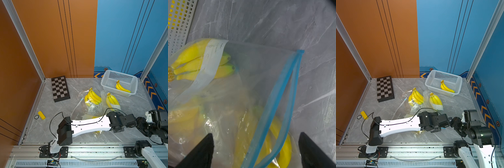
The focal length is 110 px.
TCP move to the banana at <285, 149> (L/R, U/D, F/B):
Right: 5.8 centimetres / down: 13.4 centimetres / forward: 7.1 centimetres
